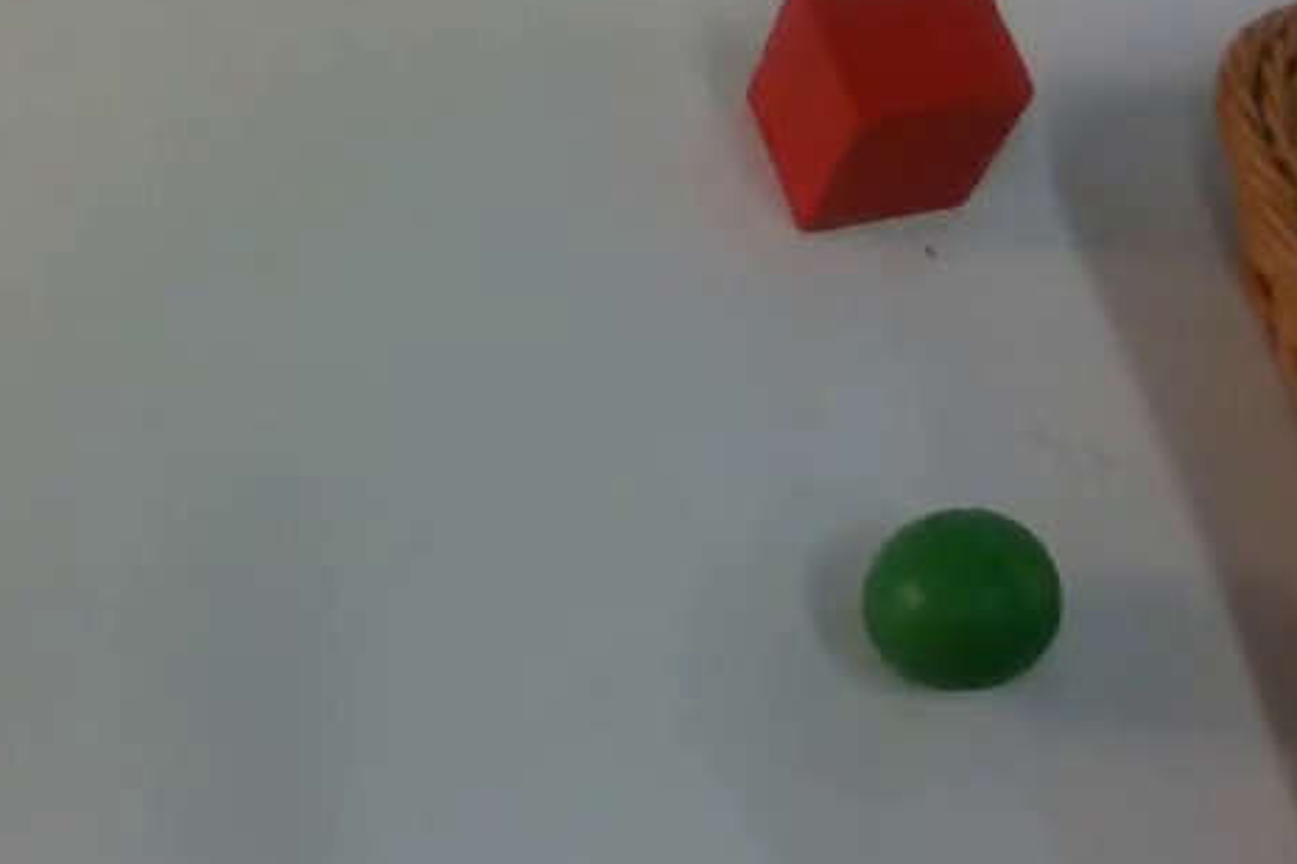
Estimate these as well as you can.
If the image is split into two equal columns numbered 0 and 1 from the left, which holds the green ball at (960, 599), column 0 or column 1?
Column 1.

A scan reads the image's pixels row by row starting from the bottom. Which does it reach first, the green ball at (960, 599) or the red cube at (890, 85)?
The green ball.

